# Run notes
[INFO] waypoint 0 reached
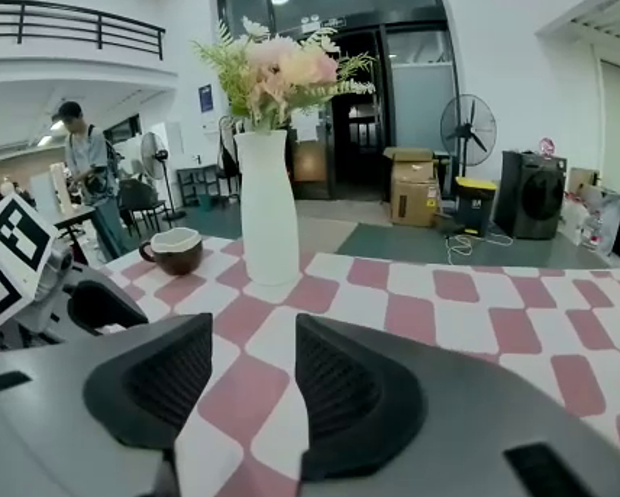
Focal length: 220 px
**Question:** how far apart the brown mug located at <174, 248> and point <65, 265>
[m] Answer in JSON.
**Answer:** {"result_m": 0.20}

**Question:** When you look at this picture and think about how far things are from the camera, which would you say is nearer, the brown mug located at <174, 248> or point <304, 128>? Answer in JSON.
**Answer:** {"result": "brown mug located at <174, 248>"}

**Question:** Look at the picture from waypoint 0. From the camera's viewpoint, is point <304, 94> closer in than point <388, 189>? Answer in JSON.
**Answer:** {"result": true}

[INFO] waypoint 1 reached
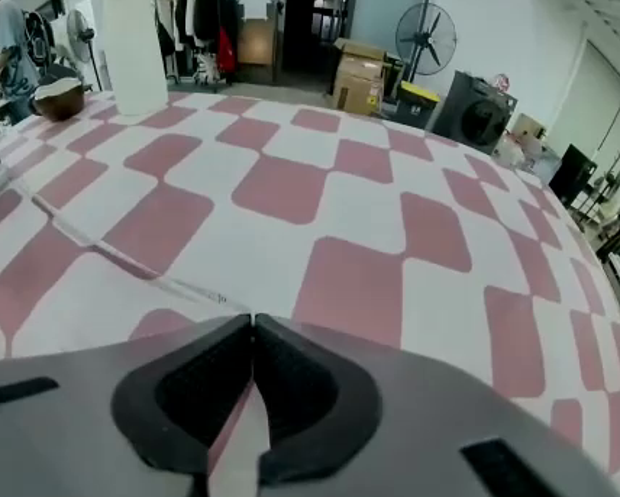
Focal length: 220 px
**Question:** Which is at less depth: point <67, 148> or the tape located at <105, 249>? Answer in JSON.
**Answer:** {"result": "tape located at <105, 249>"}

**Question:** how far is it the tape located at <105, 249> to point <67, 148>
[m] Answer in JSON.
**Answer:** {"result_m": 0.22}

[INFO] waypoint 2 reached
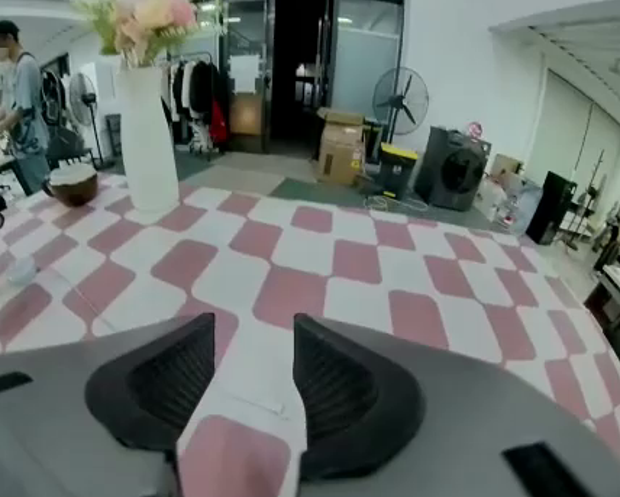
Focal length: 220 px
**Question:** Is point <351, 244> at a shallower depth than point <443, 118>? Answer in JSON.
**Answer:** {"result": true}

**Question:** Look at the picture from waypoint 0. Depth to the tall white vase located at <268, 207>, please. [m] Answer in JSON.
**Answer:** {"result_m": 0.30}

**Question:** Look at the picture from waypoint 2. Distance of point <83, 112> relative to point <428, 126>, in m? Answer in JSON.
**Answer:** {"result_m": 5.00}

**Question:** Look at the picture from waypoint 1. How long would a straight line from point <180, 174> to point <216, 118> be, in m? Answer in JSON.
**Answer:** {"result_m": 0.14}

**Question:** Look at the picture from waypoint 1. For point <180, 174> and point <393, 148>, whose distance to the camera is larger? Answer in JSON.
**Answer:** {"result": "point <393, 148>"}

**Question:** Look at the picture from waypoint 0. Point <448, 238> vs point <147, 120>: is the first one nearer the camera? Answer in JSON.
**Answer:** {"result": true}

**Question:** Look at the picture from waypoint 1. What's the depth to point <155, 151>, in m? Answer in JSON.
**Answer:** {"result_m": 0.18}

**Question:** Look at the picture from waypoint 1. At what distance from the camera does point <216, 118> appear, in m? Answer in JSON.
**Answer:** {"result_m": 0.25}

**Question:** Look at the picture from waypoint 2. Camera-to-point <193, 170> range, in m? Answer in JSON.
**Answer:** {"result_m": 2.35}

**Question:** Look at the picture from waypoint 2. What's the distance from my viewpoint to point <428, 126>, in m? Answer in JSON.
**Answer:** {"result_m": 2.48}

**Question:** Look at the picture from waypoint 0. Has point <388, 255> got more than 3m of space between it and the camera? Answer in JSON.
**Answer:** {"result": false}

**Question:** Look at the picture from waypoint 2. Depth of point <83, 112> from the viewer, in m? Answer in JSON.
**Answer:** {"result_m": 1.75}

